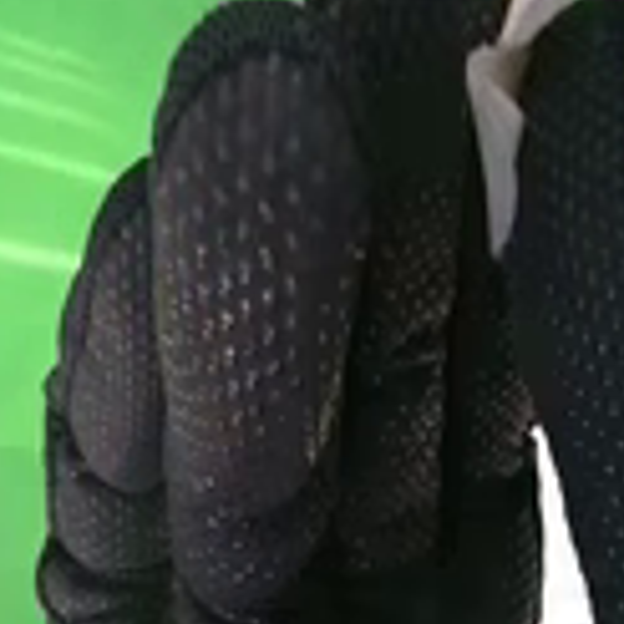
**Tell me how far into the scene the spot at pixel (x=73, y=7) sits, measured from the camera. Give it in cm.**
99.5 cm

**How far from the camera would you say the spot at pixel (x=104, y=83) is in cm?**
103.5 cm

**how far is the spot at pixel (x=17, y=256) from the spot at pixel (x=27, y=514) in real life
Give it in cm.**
30.3 cm

